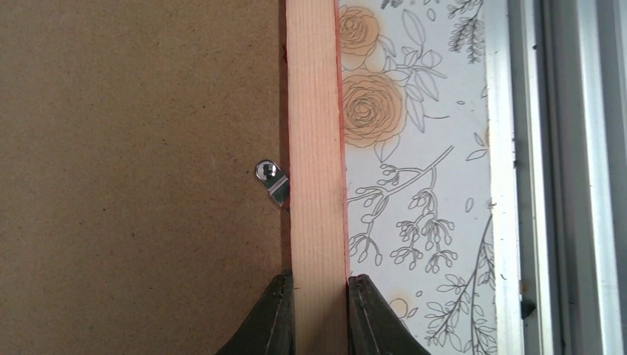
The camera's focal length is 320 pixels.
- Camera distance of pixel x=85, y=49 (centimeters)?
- About 15.8 centimetres.
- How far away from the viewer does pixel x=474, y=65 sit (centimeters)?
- Estimated at 15.7 centimetres.
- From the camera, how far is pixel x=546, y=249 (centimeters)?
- The depth is 14.7 centimetres.
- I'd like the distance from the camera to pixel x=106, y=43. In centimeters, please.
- 15.7 centimetres from the camera.
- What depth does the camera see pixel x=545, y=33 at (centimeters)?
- Somewhere near 15.7 centimetres.
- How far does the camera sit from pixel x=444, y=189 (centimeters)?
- The camera is 15.1 centimetres from pixel x=444, y=189.
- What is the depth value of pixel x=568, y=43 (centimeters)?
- It's 15.2 centimetres away.
